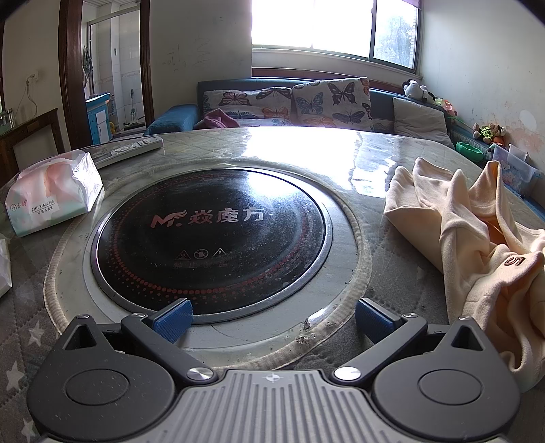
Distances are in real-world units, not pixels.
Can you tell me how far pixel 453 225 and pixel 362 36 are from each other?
3027 millimetres

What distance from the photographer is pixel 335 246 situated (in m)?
0.211

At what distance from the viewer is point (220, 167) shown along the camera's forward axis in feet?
1.089

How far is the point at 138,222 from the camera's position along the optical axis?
231mm

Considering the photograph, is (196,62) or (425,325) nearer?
(425,325)

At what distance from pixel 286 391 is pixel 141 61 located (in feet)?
7.060

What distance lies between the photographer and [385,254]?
200 mm

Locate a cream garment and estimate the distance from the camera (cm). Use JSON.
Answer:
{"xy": [477, 239], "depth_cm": 15.8}

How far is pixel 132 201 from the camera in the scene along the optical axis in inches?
10.36

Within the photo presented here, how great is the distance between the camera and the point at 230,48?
1.458m

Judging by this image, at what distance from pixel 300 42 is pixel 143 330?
286.7 cm

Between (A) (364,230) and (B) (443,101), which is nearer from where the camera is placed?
(A) (364,230)

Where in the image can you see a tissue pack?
(51,198)

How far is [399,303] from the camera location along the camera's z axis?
16.0 centimetres

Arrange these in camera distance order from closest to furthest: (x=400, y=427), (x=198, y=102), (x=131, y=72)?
(x=400, y=427) < (x=198, y=102) < (x=131, y=72)

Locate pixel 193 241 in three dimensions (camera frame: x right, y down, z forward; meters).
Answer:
(-0.070, 0.002, 0.212)

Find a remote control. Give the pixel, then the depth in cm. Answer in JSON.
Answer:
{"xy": [129, 150], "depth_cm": 36.7}

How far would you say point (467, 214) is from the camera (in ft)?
0.608

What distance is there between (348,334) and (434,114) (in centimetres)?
238.6

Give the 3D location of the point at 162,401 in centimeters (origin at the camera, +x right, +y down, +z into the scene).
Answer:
(-2.7, 3.9, 4.7)

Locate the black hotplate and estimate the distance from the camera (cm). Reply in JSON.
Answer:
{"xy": [211, 239], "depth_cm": 21.5}
